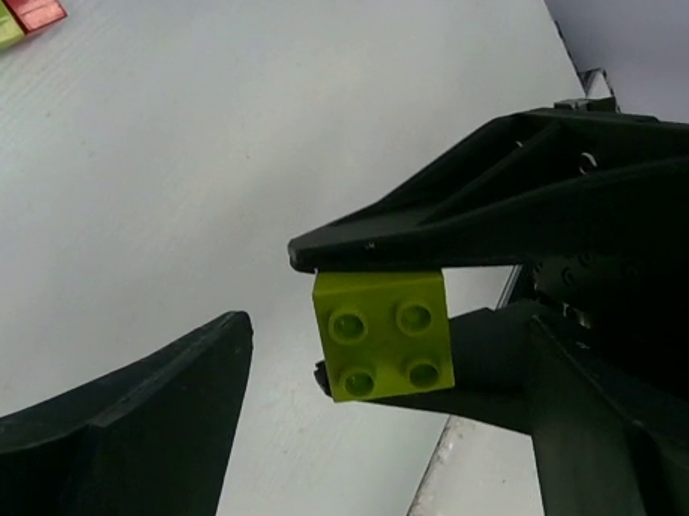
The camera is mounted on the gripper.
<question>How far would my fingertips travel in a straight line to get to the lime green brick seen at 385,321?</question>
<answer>Approximately 1.1 cm</answer>
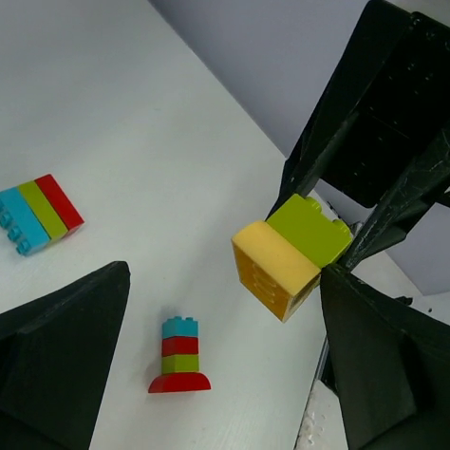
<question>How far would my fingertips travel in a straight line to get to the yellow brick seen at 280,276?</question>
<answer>Approximately 2.4 cm</answer>
